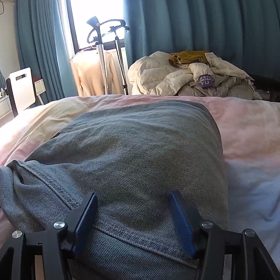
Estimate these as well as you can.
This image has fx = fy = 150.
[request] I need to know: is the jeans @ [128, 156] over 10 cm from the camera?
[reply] Yep
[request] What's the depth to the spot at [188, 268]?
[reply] Roughly 6.9 cm
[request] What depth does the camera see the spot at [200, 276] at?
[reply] Roughly 3.9 cm
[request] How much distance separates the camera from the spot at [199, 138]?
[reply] Roughly 16.9 cm
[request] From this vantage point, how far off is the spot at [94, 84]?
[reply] Roughly 124.4 cm
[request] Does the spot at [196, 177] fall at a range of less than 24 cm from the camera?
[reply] Yep
